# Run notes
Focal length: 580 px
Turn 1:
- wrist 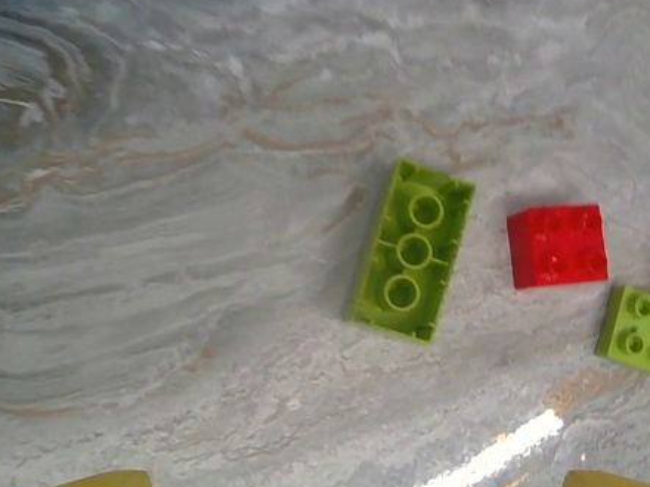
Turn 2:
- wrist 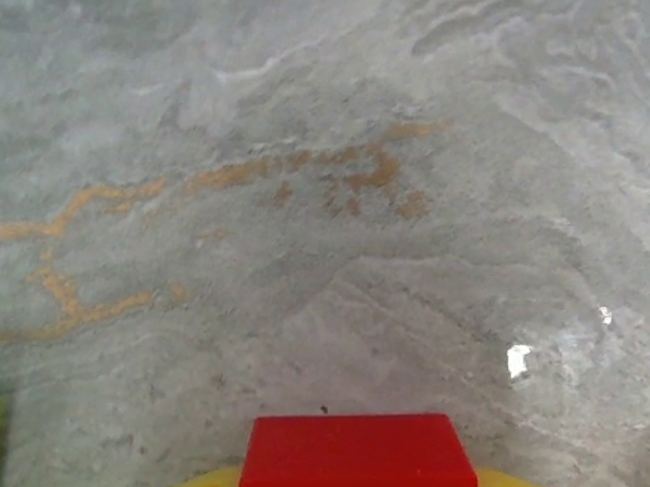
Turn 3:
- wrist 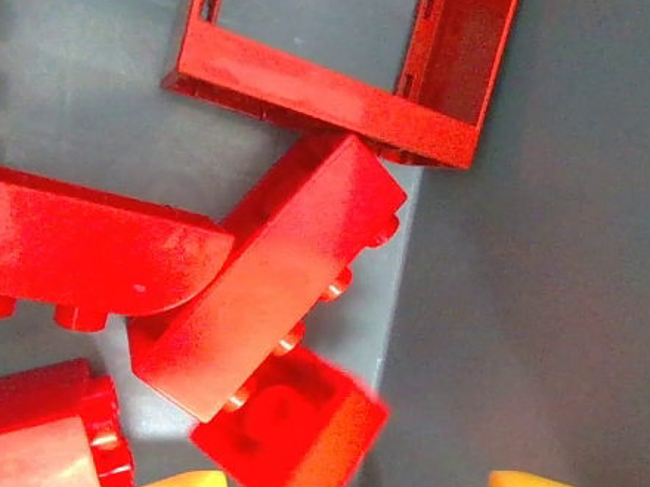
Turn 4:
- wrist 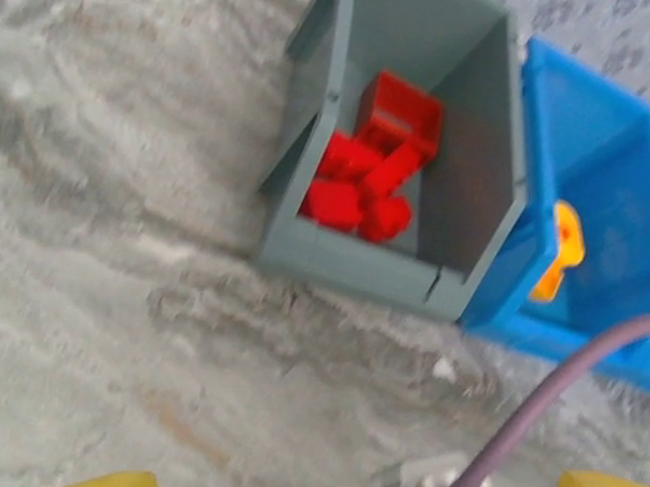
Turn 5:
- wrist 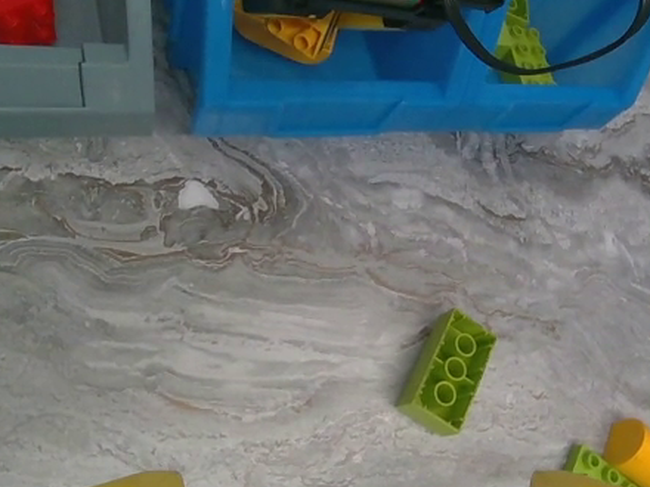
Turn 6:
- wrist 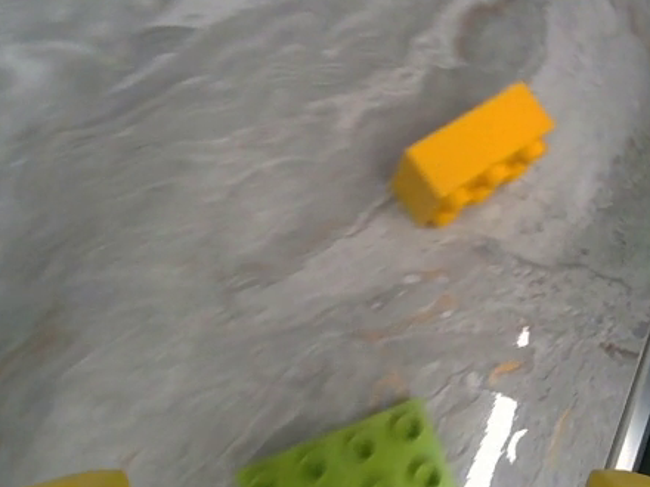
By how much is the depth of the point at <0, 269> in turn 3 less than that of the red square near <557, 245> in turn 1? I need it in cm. 12.7 cm
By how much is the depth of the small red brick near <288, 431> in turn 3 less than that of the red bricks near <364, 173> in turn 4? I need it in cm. 32.6 cm
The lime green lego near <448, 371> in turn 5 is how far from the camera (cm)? Roughly 32.1 cm
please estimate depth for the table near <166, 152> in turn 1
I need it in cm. Roughly 22.7 cm
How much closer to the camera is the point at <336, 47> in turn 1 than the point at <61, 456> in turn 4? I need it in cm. 6.4 cm
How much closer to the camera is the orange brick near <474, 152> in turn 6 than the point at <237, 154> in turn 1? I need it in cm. 4.8 cm
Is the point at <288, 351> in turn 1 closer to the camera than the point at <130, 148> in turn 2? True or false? False
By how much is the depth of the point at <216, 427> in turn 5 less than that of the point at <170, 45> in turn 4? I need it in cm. 17.3 cm
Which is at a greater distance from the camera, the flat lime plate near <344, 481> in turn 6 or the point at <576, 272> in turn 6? The point at <576, 272> in turn 6
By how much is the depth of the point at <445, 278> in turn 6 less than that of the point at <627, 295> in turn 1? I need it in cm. 3.1 cm
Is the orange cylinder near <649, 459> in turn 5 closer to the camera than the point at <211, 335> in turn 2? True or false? False
